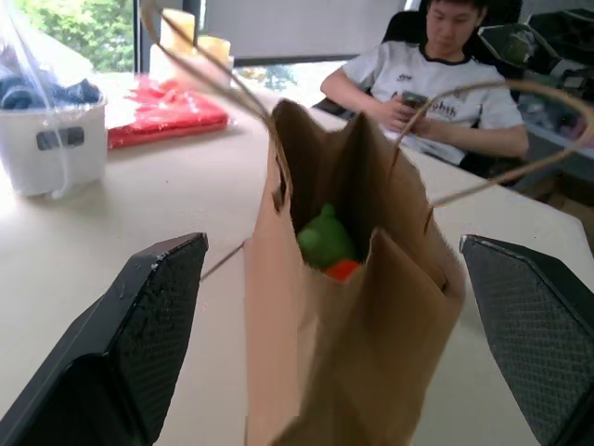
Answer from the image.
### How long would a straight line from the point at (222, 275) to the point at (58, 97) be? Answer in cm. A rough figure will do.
23 cm

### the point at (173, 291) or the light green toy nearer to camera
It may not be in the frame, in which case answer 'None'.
the point at (173, 291)

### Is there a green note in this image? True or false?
false

